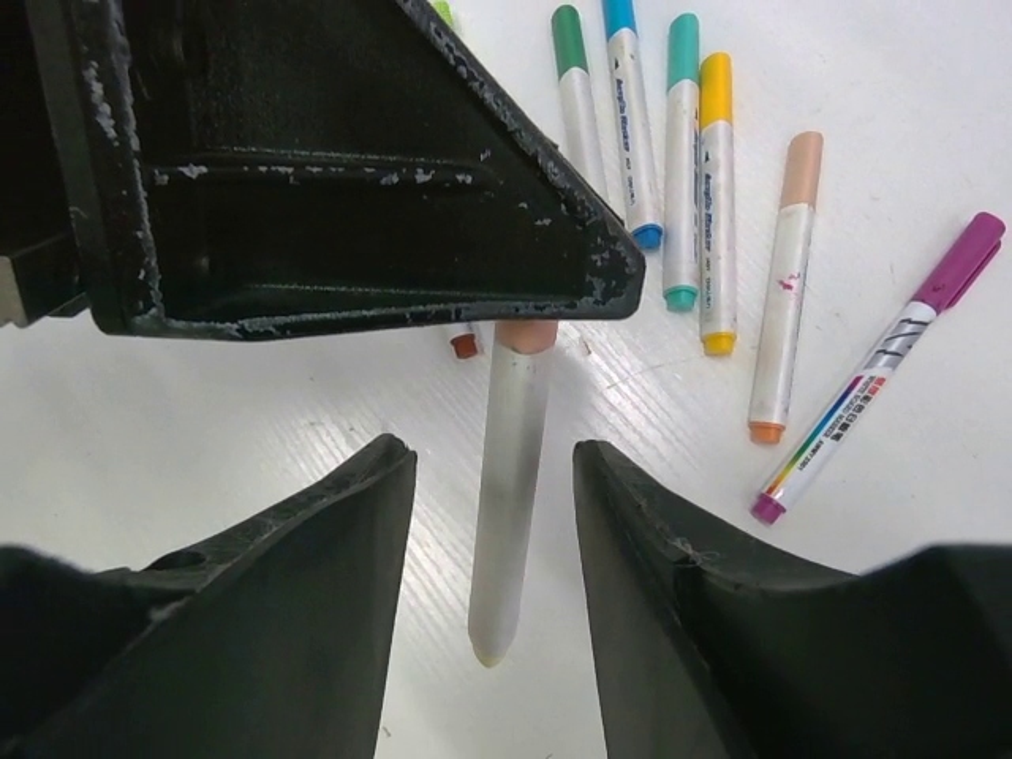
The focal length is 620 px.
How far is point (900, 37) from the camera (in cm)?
25.0
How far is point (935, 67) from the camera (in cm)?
24.7
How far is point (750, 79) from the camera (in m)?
0.26
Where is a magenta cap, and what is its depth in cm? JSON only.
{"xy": [978, 244], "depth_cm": 22.6}
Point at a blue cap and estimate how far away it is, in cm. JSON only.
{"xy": [617, 22], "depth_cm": 25.7}
